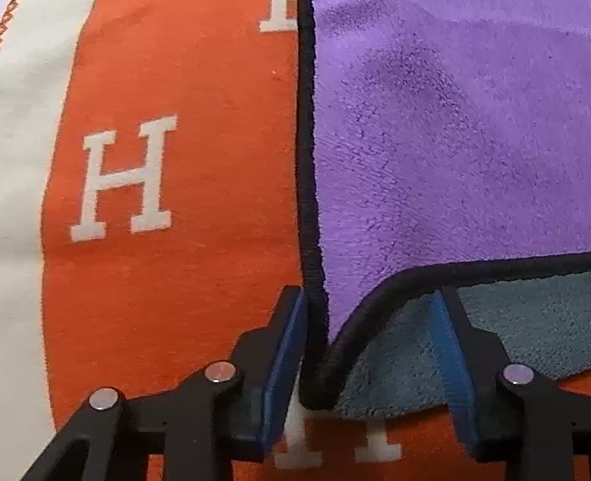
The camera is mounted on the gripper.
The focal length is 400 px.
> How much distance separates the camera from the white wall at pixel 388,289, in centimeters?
No white wall in view, so I can't say.
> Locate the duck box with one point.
I don't see the duck box anywhere in the frame.
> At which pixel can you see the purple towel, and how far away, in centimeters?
495,50, 14.4cm
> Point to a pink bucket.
I don't see a pink bucket.
